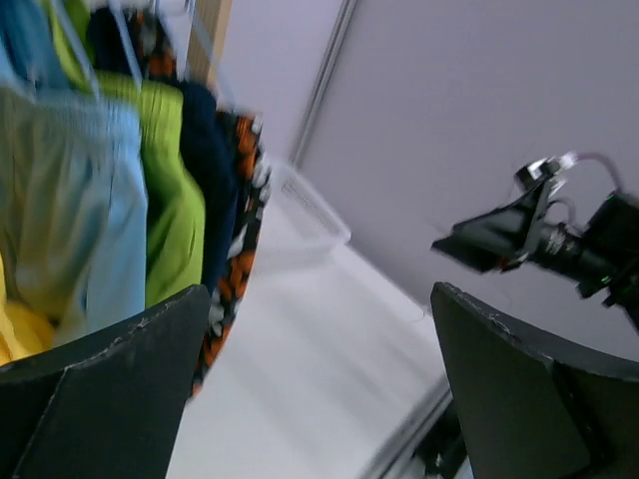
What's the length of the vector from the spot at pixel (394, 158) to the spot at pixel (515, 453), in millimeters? 959
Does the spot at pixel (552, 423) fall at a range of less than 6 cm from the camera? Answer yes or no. no
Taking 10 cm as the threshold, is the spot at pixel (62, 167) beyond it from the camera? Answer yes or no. yes
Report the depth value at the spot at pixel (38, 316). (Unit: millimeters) 358
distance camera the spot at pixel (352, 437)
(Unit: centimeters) 61.0
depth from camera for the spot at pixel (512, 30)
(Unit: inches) 30.2
